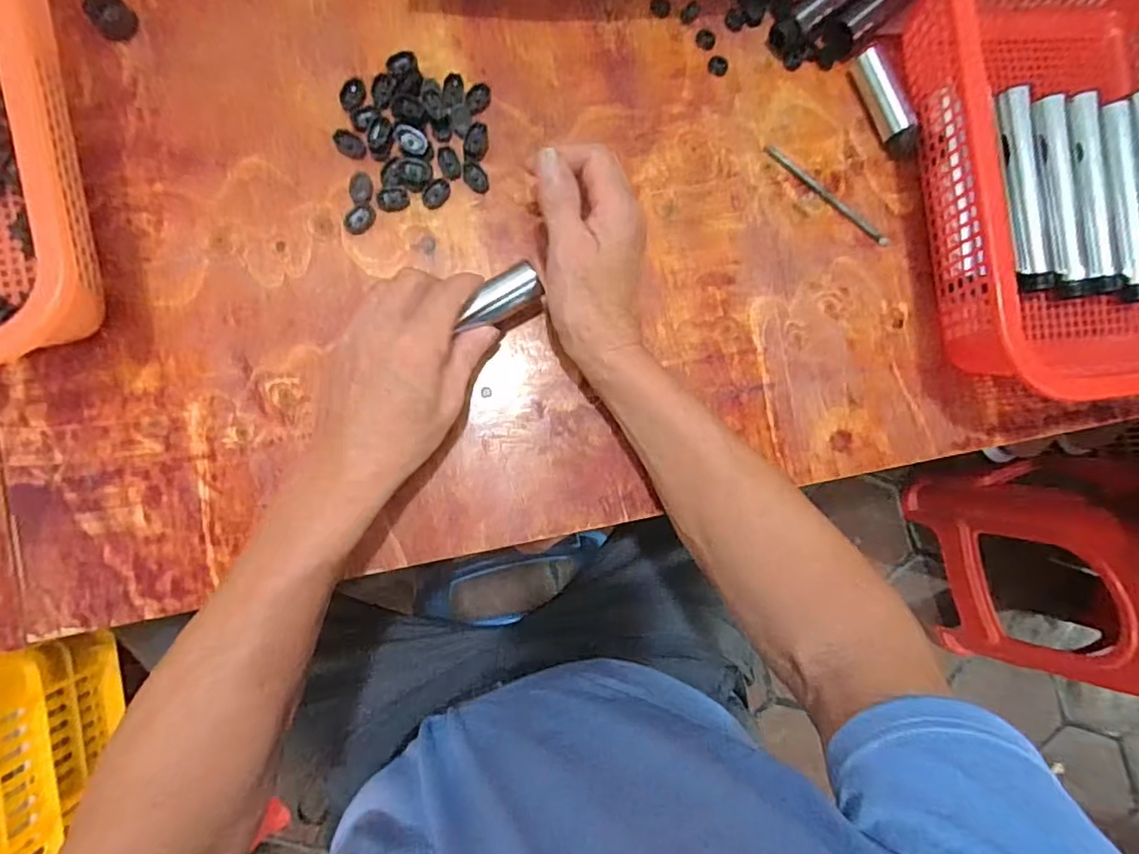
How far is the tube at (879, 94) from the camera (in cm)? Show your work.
Edge pixels: (861, 52), (910, 153)
Actual size ≈ 8.6 cm
Size in pixels = √((910 - 861)² + (153 - 52)²) = 112 px
Focal length ≈ 590 px
Depth = focal length · actual size / size in pixels = 590 · 8.6 / 112 = 45.3 cm
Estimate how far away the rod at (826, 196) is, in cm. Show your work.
Edge pixels: (765, 147), (887, 245)
Actual size ≈ 12.0 cm
Size in pixels = √((887 - 765)² + (245 - 147)²) = 156 px
Depth = focal length · actual size / size in pixels = 590 · 12.0 / 156 = 45.4 cm
